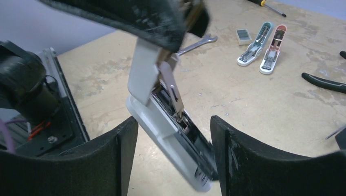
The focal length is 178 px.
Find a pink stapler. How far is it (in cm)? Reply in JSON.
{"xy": [273, 51], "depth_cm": 39.3}
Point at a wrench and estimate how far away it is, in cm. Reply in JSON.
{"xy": [196, 44], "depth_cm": 48.0}
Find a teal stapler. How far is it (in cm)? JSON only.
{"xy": [255, 45], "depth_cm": 42.0}
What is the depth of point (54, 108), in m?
0.36
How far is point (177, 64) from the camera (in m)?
0.44
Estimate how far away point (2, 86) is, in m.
0.26
